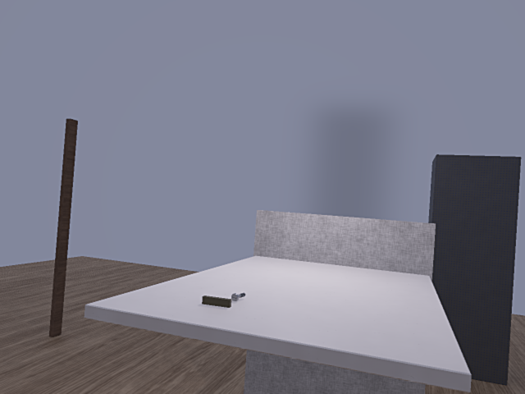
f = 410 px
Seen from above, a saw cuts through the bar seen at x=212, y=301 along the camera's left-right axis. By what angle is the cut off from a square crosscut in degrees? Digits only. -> 76
